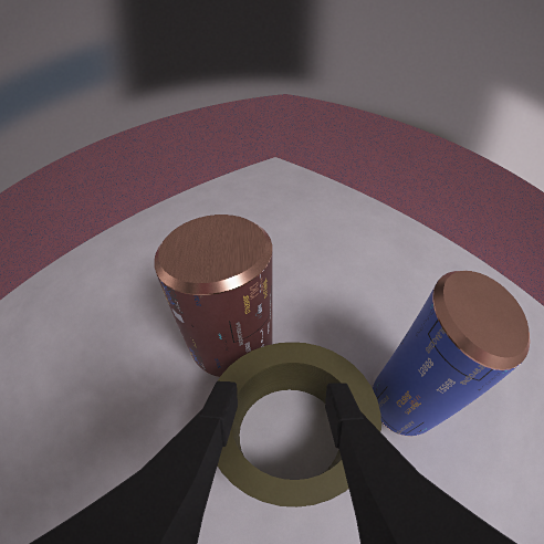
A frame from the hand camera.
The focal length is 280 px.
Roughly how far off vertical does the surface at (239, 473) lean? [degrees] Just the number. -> 90
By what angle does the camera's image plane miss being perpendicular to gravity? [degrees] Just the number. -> 46
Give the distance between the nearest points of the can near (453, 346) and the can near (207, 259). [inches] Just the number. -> 4
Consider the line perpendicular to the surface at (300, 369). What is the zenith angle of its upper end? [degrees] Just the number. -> 90
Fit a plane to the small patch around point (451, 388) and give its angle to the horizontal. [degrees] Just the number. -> 90
